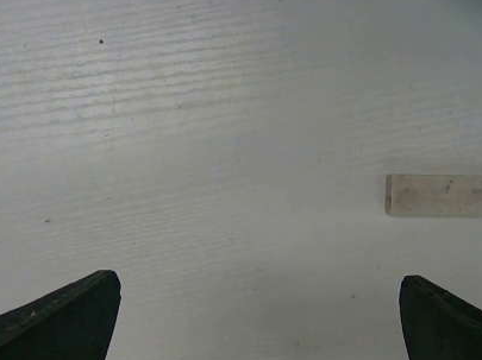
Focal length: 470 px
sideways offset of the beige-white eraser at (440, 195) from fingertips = Right by 3 inches
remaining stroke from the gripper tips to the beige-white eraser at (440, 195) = 3 inches
